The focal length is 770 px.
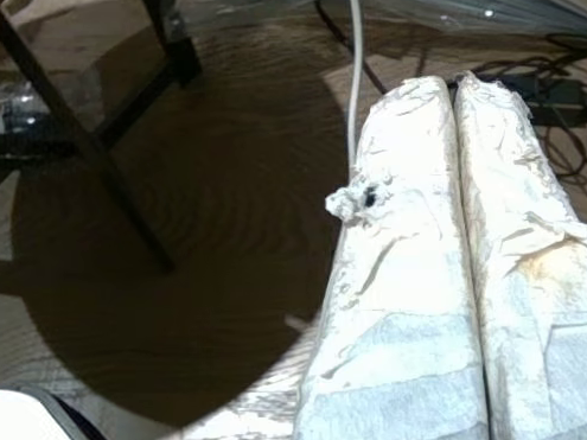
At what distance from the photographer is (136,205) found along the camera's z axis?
769mm

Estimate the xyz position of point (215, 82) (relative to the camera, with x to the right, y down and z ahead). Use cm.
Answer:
(-9.0, -15.9, 88.2)

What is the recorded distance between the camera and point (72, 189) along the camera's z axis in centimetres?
83.8

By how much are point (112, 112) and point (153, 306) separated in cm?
23.0

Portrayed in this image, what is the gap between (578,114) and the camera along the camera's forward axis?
2.506 ft

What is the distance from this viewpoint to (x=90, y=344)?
75.8cm

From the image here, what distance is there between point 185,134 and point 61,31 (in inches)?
9.30

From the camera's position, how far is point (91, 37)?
938 millimetres

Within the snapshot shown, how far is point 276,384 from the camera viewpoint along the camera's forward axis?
0.717 metres

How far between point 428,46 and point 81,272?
43.7cm

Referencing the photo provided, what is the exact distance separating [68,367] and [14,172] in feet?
0.768

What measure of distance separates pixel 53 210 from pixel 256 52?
11.17 inches

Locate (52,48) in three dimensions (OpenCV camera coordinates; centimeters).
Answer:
(-29.0, -20.9, 94.0)

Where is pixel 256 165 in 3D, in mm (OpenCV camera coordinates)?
(-39, -59, 823)

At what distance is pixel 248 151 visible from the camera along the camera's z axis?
2.735ft

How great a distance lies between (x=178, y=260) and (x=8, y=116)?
25.8 centimetres

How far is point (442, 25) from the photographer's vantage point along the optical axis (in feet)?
2.725

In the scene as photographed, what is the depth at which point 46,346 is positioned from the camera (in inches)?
30.01
